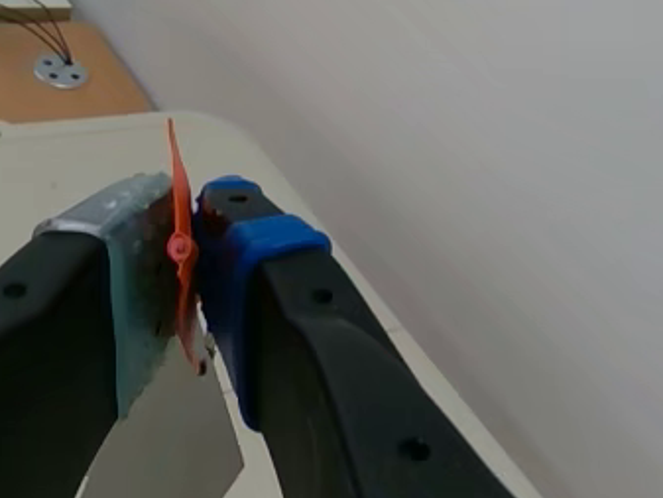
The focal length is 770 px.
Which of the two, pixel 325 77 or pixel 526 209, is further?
pixel 325 77

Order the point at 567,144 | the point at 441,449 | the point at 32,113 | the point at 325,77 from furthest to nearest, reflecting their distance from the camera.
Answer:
the point at 32,113, the point at 325,77, the point at 567,144, the point at 441,449

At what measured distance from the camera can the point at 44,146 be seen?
575mm

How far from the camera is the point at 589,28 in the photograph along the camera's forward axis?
1.949ft

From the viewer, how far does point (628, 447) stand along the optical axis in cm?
64.5

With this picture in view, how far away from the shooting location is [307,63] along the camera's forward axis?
814 millimetres

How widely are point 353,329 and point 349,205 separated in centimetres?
73.2

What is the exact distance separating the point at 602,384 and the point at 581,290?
78 millimetres

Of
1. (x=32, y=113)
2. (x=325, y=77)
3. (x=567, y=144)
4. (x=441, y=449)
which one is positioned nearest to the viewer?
(x=441, y=449)

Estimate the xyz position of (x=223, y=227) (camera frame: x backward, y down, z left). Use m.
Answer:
(-0.111, -0.003, 0.016)

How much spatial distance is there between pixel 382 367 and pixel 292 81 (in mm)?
786

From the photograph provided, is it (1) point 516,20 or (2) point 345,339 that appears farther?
(1) point 516,20

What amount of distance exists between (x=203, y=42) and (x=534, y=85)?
456 millimetres

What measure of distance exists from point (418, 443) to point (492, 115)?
63.0cm

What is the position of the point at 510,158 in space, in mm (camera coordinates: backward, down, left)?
(-667, -78, -151)

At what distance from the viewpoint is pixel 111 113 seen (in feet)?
3.202

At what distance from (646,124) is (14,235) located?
1.508 feet

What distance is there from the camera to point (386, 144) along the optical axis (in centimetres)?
76.1

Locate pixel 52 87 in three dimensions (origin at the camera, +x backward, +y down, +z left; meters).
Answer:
(-0.964, -0.210, 0.364)

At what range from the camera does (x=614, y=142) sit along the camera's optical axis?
23.61 inches

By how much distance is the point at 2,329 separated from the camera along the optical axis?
3.11 inches

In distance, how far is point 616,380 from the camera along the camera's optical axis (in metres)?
0.640

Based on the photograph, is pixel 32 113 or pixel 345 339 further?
pixel 32 113
